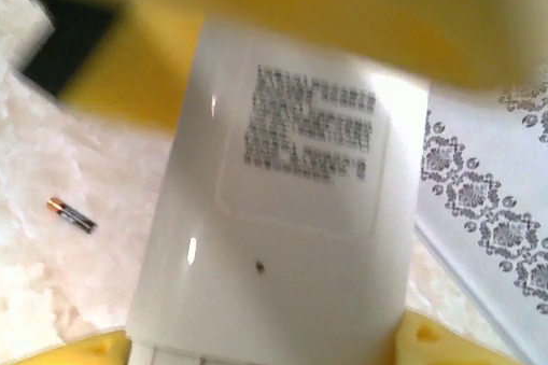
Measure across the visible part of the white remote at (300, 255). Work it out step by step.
True size ~ 5.1 cm
Endpoints: (153, 221), (406, 280)
Apparent size = sqrt((406 - 153)**2 + (280 - 221)**2) = 260 px
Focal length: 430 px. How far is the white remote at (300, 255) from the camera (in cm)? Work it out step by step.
Depth = focal length * true size / apparent size = 430 * 5.1 / 260 = 8.4 cm
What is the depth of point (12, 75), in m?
0.427
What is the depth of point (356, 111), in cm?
8.6
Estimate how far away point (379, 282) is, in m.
0.081
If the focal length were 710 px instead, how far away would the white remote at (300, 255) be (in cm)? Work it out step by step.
Depth = focal length * true size / apparent size = 710 * 5.1 / 260 = 13.9 cm
